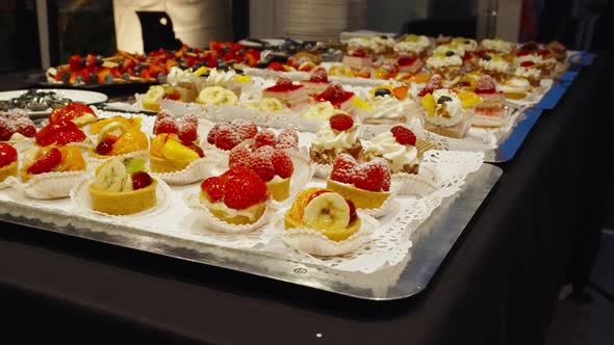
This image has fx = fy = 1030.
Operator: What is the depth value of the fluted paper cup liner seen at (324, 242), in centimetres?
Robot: 58.7 centimetres
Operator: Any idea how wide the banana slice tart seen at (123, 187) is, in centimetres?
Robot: 4.4 centimetres
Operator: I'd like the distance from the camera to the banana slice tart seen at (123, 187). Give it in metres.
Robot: 0.659 metres
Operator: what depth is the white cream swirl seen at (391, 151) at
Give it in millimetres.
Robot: 740 millimetres
